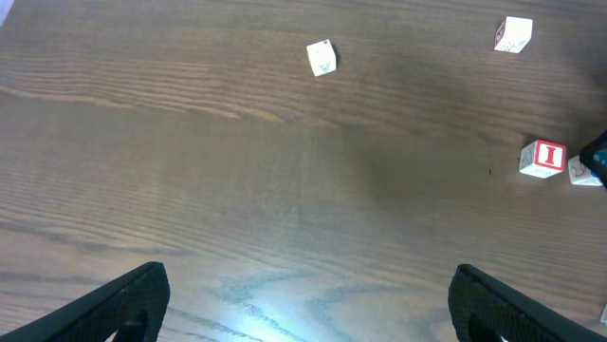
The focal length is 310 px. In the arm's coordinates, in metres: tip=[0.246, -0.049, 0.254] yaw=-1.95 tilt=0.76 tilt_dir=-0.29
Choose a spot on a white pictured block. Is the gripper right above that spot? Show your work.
White pictured block: pixel (582, 177)
Where the gripper would land: (324, 271)
Offset right in the picture ≈ 0.287 m
Offset up in the picture ≈ 0.103 m
Picture right, in the arm's axes = (cos(yaw), sin(yaw)) = (cos(-1.95), sin(-1.95)) = (-0.370, -0.929)
Picture up, in the arm's axes = (-sin(yaw), cos(yaw)) = (0.929, -0.370)
Move = offset right × picture right + offset up × picture up = 0.287 × (-0.370, -0.929) + 0.103 × (0.929, -0.370) = (-0.011, -0.305) m
Goal = tip + move = (0.246, -0.049) + (-0.011, -0.305) = (0.235, -0.354) m
Distance to move = √((-0.011)² + (-0.305)²) = 0.305 m
Lined up (within 0.02 m)? 0.305 ≥ 0.02, so no
